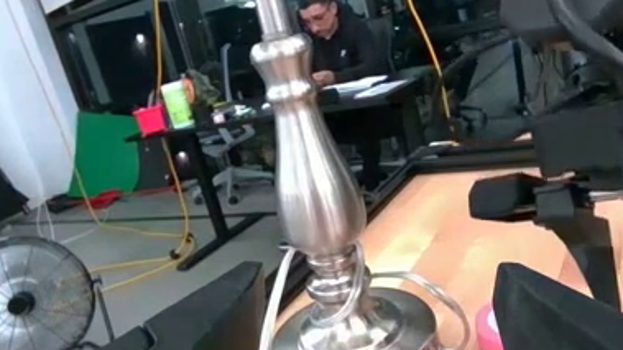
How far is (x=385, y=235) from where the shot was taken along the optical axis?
2.067ft

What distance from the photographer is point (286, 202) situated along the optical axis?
348mm

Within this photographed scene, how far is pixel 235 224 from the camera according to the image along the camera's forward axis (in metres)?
3.449

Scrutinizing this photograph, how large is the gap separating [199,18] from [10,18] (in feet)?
5.731

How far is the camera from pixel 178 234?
139.03 inches

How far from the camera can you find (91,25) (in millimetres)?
4757

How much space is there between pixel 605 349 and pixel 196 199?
12.725 feet

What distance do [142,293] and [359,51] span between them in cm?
169.3

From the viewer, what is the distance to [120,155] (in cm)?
480.0

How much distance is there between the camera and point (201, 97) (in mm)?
2658

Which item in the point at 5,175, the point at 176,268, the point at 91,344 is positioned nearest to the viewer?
the point at 91,344

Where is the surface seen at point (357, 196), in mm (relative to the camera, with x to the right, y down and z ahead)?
(31, 15, 357)

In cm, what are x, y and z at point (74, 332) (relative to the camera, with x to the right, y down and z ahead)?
(-100.5, 67.2, 226.4)

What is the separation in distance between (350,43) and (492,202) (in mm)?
2493

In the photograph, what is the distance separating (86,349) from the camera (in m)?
2.353

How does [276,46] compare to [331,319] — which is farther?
[331,319]

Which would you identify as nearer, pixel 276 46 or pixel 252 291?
pixel 252 291

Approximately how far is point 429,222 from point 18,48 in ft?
16.345

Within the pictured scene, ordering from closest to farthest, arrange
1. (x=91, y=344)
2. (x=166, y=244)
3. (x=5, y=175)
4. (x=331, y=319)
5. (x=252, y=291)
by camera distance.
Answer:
(x=252, y=291)
(x=331, y=319)
(x=91, y=344)
(x=166, y=244)
(x=5, y=175)

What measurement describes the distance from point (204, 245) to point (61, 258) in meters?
1.021

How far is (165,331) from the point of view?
7.3 centimetres

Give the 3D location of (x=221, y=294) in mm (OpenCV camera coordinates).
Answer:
(-15, 20, 87)

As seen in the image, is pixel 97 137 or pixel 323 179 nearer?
pixel 323 179
